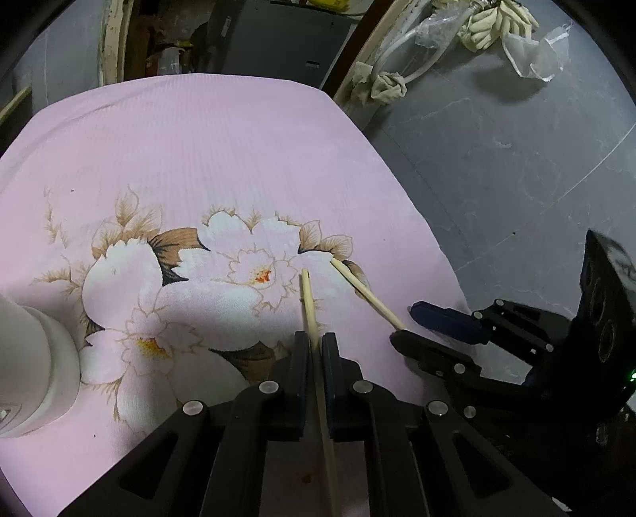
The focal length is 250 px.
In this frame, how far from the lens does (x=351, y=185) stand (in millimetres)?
209

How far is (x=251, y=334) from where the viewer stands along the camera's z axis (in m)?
0.12

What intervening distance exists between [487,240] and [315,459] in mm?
652

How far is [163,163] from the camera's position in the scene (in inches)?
5.36

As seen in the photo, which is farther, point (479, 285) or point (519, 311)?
point (479, 285)

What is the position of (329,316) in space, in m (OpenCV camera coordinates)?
(0.009, 0.023, 0.140)

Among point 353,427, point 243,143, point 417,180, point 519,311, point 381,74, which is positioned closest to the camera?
point 353,427

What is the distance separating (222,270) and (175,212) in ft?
0.16

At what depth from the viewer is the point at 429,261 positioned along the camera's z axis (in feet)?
0.68

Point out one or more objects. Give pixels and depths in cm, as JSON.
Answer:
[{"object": "pink cloth", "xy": [239, 159], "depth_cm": 16.6}]

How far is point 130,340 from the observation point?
0.299 ft

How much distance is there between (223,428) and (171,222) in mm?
113

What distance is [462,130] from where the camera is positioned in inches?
18.99

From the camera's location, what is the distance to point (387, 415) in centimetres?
6.4

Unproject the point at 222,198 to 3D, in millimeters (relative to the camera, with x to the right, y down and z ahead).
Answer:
(-60, -51, 145)

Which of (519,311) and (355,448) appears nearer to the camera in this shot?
(355,448)

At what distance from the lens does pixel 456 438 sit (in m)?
0.05

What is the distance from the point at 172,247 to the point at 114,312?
0.157 ft
